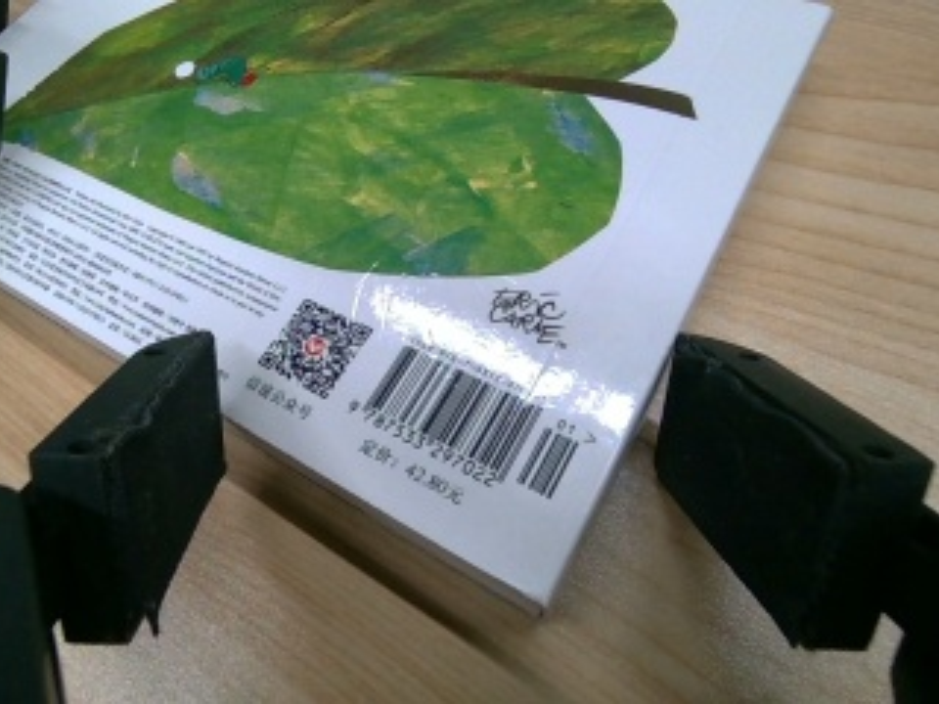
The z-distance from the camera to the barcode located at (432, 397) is 9.0 cm.
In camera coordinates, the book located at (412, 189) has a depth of 10.7 cm.
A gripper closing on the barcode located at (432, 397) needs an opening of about 1.0 cm.
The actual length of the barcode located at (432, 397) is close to 2.2 cm.
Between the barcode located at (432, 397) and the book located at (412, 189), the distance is 3.8 cm.
